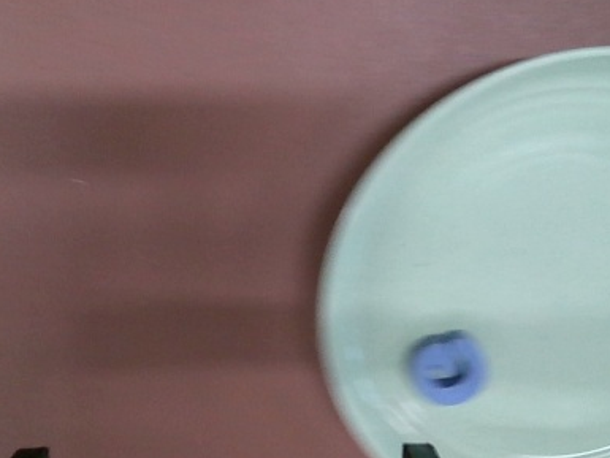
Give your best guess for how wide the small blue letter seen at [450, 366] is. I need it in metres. 0.032 m.
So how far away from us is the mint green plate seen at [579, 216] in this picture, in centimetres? 24.4 cm.
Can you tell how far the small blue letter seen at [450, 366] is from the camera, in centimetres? 25.8 cm.
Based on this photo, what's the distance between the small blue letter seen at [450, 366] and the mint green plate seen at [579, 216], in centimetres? 8.0 cm.
